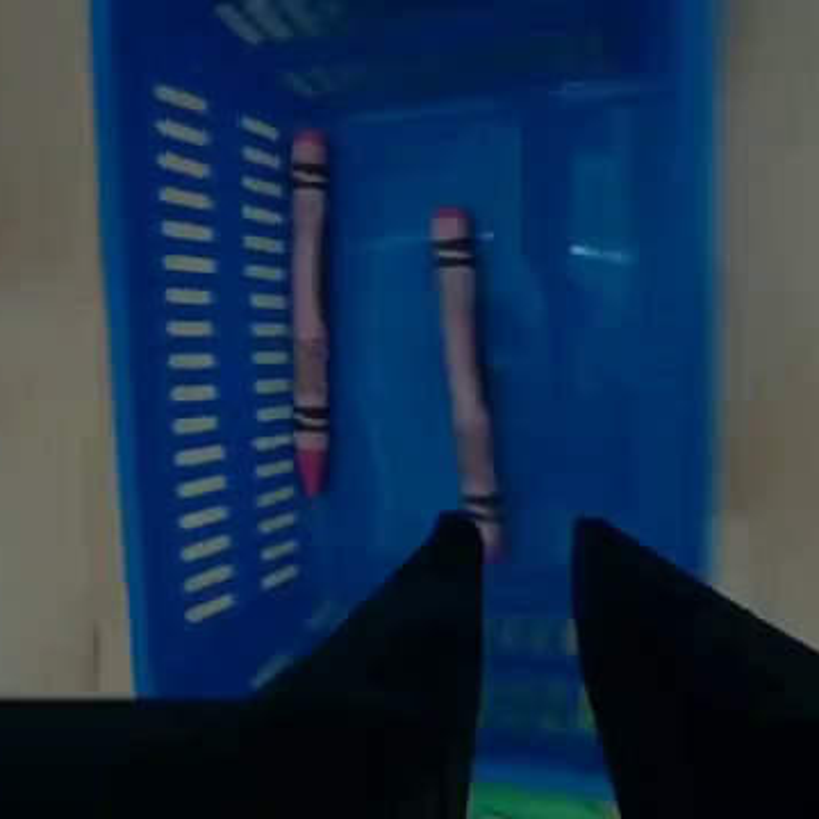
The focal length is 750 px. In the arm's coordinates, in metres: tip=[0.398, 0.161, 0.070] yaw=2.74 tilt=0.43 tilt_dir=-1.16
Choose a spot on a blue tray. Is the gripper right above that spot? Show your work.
Blue tray: at (654, 271)
Spot straight below the gripper: (604, 471)
Offset right in the image ~ 0.011 m
Offset up in the image ~ 0.046 m
Image right, in the arm's axes = (cos(yaw), sin(yaw)) = (cos(2.74), sin(2.74)) = (-0.920, 0.391)
Image up, in the arm's axes = (-sin(yaw), cos(yaw)) = (-0.391, -0.920)
Move = offset right * image right + offset up * image up = 0.011 * (-0.920, 0.391) + 0.046 * (-0.391, -0.920) = (-0.028, -0.038) m
New position = tip + move = (0.398, 0.161) + (-0.028, -0.038) = (0.370, 0.123) m
Distance to move = sqrt((-0.028)**2 + (-0.038)**2) = 0.047 m
Lined up (within 0.02 m)? 0.047 >= 0.02, so no
